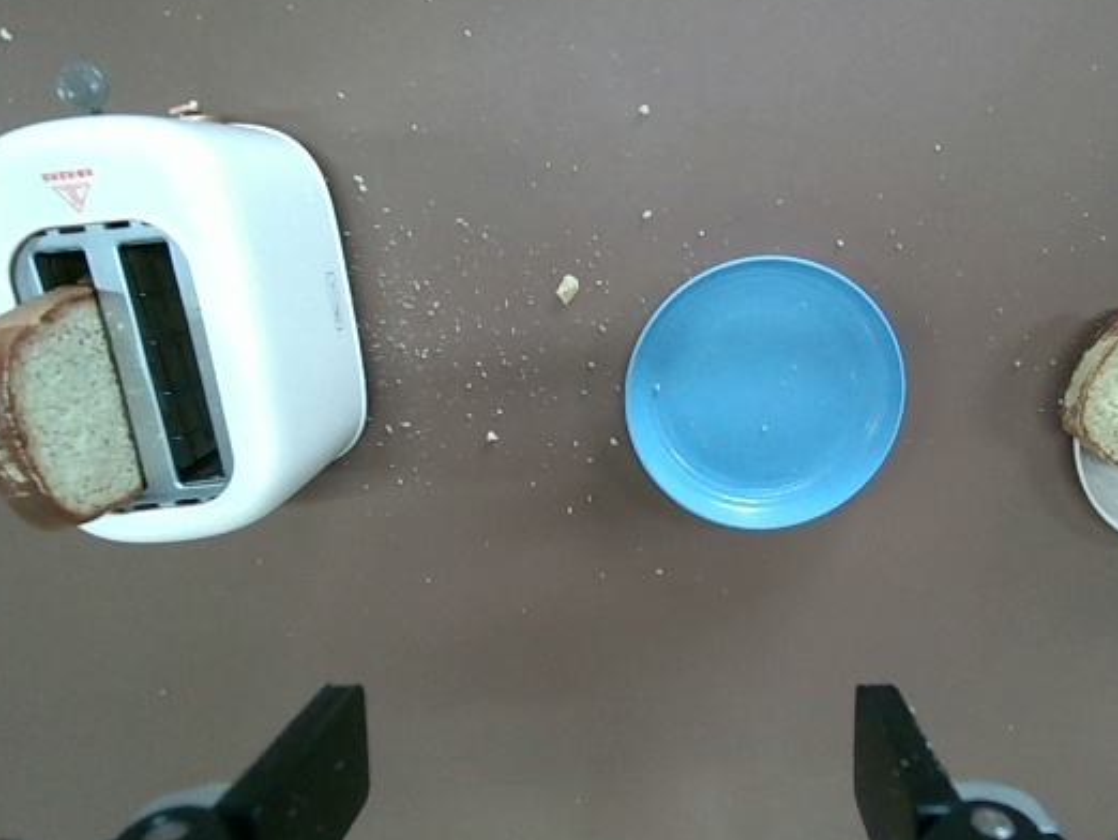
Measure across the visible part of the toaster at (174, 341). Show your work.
True span ≈ 21.6 cm
Opposite edges: (130, 116), (213, 534)
Span in the image = sqrt((213 - 130)^2 + (534 - 116)^2) = 426 px
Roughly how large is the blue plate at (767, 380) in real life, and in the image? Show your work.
True span ≈ 19.6 cm
Opposite edges: (626, 393), (904, 393)
Span in the image = 904 - 626 = 278 px
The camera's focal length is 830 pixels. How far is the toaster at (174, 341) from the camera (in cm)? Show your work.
Distance from the camera = focal length * true span / span in the image = 830 * 21.6 / 426 = 42.1 cm
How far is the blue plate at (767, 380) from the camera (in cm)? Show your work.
Distance from the camera = focal length * true span / span in the image = 830 * 19.6 / 278 = 58.5 cm
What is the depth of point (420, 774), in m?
0.668
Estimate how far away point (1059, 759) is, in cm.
69.2
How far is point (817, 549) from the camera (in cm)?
63.7
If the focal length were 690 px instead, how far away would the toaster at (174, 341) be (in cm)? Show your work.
Distance from the camera = focal length * true span / span in the image = 690 * 21.6 / 426 = 35.0 cm
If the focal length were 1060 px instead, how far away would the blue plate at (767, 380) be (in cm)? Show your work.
Distance from the camera = focal length * true span / span in the image = 1060 * 19.6 / 278 = 74.7 cm
